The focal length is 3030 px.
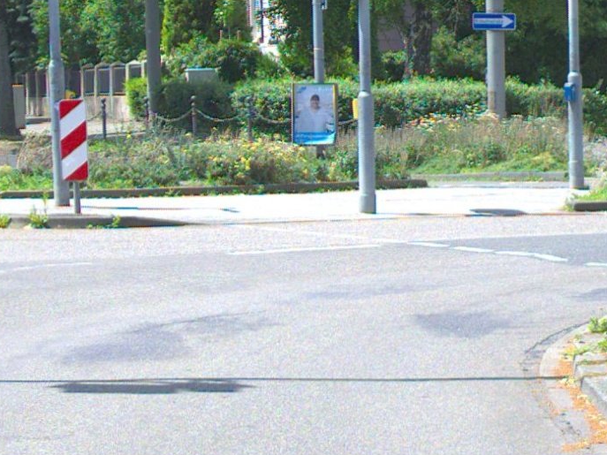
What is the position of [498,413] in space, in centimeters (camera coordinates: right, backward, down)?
(83, -1288, 78)

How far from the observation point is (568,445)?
11.9m

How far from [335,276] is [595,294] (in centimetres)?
227

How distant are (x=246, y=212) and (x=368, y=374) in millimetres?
14672

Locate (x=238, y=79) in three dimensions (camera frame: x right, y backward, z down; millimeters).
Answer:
(-1363, -63385, -3075)

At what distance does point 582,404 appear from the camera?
13.3m

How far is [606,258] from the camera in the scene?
22.5 meters

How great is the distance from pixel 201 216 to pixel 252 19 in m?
50.5

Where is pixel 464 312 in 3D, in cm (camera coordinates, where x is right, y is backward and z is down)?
(95, -1798, 50)

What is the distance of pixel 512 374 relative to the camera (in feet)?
47.4

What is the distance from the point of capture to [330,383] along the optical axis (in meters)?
14.0

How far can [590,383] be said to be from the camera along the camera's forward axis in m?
14.0

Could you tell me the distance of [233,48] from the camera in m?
73.2

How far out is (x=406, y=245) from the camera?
79.9 ft

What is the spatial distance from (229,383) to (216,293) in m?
5.32

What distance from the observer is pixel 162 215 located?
91.8ft
